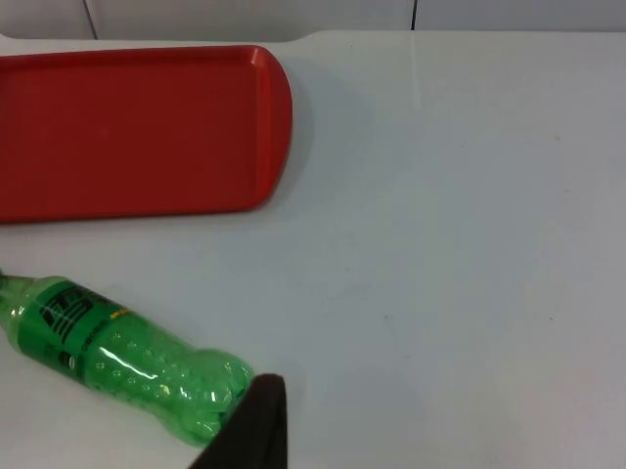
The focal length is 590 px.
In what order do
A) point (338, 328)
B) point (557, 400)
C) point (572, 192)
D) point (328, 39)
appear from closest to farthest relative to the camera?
point (557, 400)
point (338, 328)
point (572, 192)
point (328, 39)

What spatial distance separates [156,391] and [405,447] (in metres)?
0.165

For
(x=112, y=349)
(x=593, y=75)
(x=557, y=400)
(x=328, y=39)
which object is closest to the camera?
(x=112, y=349)

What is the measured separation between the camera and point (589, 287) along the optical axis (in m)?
0.475

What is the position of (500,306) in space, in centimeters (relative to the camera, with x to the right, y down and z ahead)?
(14.7, 4.3, 46.6)

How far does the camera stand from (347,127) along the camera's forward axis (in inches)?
24.07

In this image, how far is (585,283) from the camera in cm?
47.8

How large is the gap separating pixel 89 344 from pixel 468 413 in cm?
25.6

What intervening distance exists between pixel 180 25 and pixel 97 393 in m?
0.497

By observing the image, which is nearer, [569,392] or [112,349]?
[112,349]

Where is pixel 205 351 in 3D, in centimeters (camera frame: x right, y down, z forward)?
(-7.1, 6.7, 40.1)

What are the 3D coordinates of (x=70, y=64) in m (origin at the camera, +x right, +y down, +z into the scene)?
(-0.275, -0.213, 0.686)

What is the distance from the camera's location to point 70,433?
1.340 ft

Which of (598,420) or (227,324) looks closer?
(598,420)

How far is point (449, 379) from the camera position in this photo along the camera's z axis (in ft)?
1.399

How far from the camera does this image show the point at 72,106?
640 millimetres

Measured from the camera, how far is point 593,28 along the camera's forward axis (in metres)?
0.721

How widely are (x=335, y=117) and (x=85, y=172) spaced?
0.833ft

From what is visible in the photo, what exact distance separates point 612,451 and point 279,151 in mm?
364

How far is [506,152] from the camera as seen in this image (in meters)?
0.580

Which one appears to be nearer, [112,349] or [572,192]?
[112,349]

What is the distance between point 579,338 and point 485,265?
3.53 inches

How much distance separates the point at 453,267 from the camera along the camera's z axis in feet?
1.612
